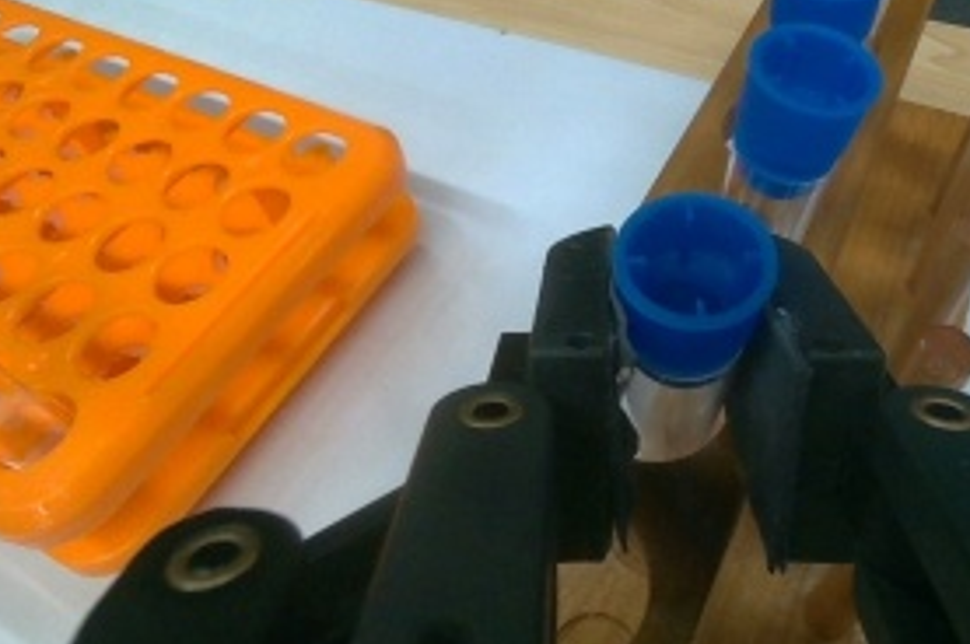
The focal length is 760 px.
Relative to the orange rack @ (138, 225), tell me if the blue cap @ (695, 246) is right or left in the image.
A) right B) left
A)

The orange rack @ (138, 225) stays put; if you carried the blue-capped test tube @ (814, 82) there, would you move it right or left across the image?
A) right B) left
B)

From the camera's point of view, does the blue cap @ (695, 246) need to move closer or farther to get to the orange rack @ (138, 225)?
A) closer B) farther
B)

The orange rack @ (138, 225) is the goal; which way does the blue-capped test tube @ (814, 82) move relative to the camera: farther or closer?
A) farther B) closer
A)

